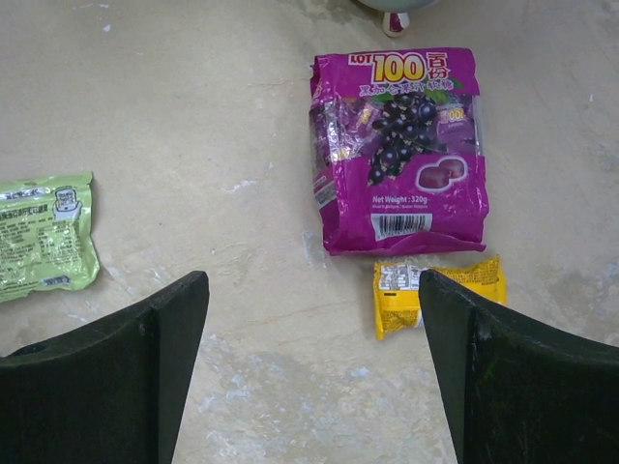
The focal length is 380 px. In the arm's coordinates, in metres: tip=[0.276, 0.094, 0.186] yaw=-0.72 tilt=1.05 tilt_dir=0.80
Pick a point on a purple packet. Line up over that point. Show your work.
Purple packet: at (398, 155)
Going straight down, the gripper lands at: (296, 287)
Error right in the picture ≈ 0.076 m
Error up in the picture ≈ 0.098 m
Picture right, in the arm's axes = (cos(yaw), sin(yaw)) = (cos(-0.72), sin(-0.72)) = (0.752, -0.659)
Picture up, in the arm's axes = (-sin(yaw), cos(yaw)) = (0.659, 0.752)
Move = error right × picture right + error up × picture up = 0.076 × (0.752, -0.659) + 0.098 × (0.659, 0.752) = (0.122, 0.024) m
New position = tip + move = (0.276, 0.094) + (0.122, 0.024) = (0.398, 0.118) m
Length of the move = √(0.122² + 0.024²) = 0.124 m
Lined up to begin with (within 0.02 m)? 0.124 ≥ 0.02, so no
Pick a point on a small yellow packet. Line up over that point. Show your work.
Small yellow packet: at (397, 304)
Going straight down, the gripper lands at: (296, 287)
Error right in the picture ≈ 0.081 m
Error up in the picture ≈ -0.014 m
Picture right, in the arm's axes = (cos(yaw), sin(yaw)) = (cos(-0.72), sin(-0.72)) = (0.752, -0.659)
Picture up, in the arm's axes = (-sin(yaw), cos(yaw)) = (0.659, 0.752)
Move = error right × picture right + error up × picture up = 0.081 × (0.752, -0.659) + (-0.014) × (0.659, 0.752) = (0.052, -0.064) m
New position = tip + move = (0.276, 0.094) + (0.052, -0.064) = (0.328, 0.030) m
Length of the move = √(0.052² + (-0.064)²) = 0.082 m
Lined up to begin with (within 0.02 m)? 0.082 ≥ 0.02, so no
